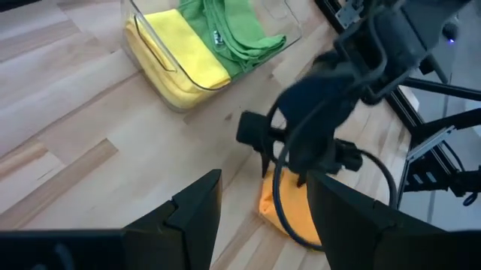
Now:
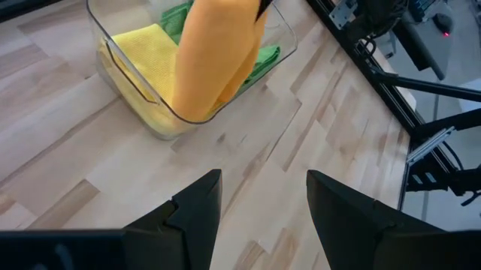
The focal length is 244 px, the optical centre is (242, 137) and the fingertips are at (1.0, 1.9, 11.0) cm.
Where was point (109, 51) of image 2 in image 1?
[136, 27]
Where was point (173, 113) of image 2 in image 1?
[189, 79]
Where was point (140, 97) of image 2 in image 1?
[160, 68]
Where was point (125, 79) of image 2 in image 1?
[148, 52]
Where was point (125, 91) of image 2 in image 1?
[146, 65]
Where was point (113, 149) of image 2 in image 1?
[132, 115]
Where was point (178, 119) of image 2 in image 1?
[193, 85]
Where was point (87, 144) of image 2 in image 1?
[110, 108]
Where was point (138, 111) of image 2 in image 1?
[156, 84]
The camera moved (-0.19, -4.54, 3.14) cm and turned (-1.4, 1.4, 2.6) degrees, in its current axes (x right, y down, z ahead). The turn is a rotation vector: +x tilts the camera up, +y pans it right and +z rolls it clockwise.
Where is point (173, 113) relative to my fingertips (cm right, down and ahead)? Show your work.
In image 1: (189, 79)
Lens distortion: small
Corrected for the turn = (189, 79) rotated by (1.4, -1.4, -2.6) degrees = (180, 75)
Shift in y = 75 - 113 = -38 px
Pixels from centre = 75 - 137 = -62 px
Depth = (focal length · move down - pixels from centre · move ahead) / shift = (244 · (-4.54) - (-62) · 3.14) / (-38) = (-1107.76 - (-194.68)) / (-38) = -913.08 / (-38) = 24.0 cm
Right of the camera = (x - centre x) · depth / focal length = (173 - 242) · 24.0 / 244 = -6.8 cm
Down from the camera = (y - centre y) · depth / focal length = (113 - 137) · 24.0 / 244 = -2.4 cm
Offset = (right, down, depth) - fingertips = (-6.8, -2.4, 24.0) - (1.0, 1.9, 11.0) = (-7.8, -4.3, 13.0) cm
Is that point where the fingertips would close? no
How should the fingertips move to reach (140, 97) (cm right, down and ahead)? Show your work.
In image 1: (160, 68)
Lens distortion: small
Corrected for the turn = (160, 68) rotated by (1.4, -1.4, -2.6) degrees = (149, 65)
Shift in y = 65 - 97 = -32 px
Pixels from centre = 65 - 137 = -72 px
Depth = (focal length · move down - pixels from centre · move ahead) / shift = (244 · (-4.54) - (-72) · 3.14) / (-32) = (-1107.76 - (-226.08)) / (-32) = -881.68 / (-32) = 27.6 cm
Right of the camera = (x - centre x) · depth / focal length = (140 - 242) · 27.6 / 244 = -11.5 cm
Down from the camera = (y - centre y) · depth / focal length = (97 - 137) · 27.6 / 244 = -4.5 cm
Offset = (right, down, depth) - fingertips = (-11.5, -4.5, 27.6) - (1.0, 1.9, 11.0) = (-12.5, -6.4, 16.6) cm
Is that point where the fingertips would close? no
